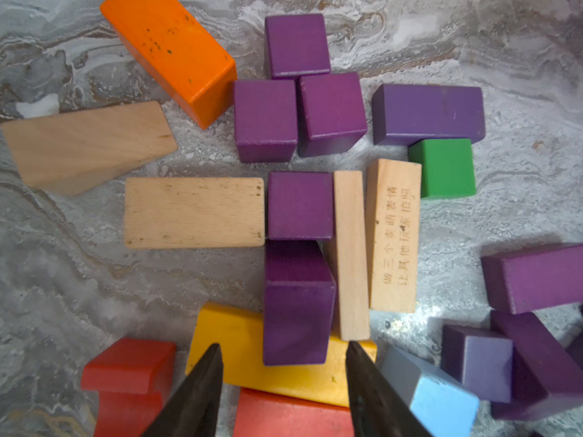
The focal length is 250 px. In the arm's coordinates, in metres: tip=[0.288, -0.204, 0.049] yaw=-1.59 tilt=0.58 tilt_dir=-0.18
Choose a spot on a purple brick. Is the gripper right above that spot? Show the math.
Purple brick: at (297, 302)
Where the gripper would land: (282, 341)
Gap right in the picture ≈ 0.006 m
Gap up in the picture ≈ 0.017 m
Picture right, in the arm's axes = (cos(yaw), sin(yaw)) = (cos(-1.59), sin(-1.59)) = (-0.019, -1.000)
Picture up, in the arm's axes = (-sin(yaw), cos(yaw)) = (1.000, -0.019)
Move = gap right × picture right + gap up × picture up = 0.006 × (-0.019, -1.000) + 0.017 × (1.000, -0.019) = (0.017, -0.006) m
New position = tip + move = (0.288, -0.204) + (0.017, -0.006) = (0.305, -0.210) m
Distance to move = √(0.017² + (-0.006)²) = 0.018 m
Lined up (within 0.02 m)? 0.018 < 0.02, so yes
